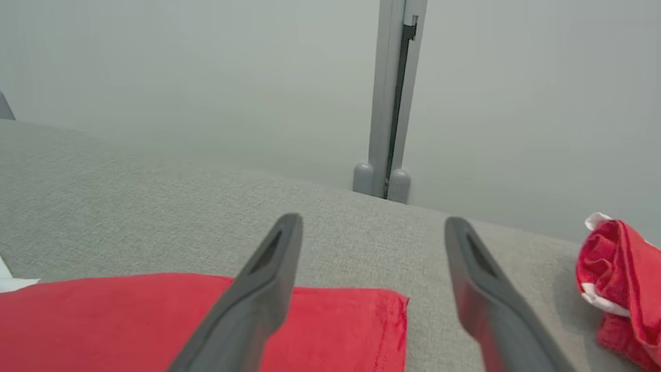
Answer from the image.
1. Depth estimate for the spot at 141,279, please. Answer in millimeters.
241
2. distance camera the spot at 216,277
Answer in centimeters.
25.8
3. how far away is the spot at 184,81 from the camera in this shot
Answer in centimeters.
72.7
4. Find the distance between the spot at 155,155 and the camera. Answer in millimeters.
463
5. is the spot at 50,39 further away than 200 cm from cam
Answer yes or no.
no
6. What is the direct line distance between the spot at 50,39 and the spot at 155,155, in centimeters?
55.9
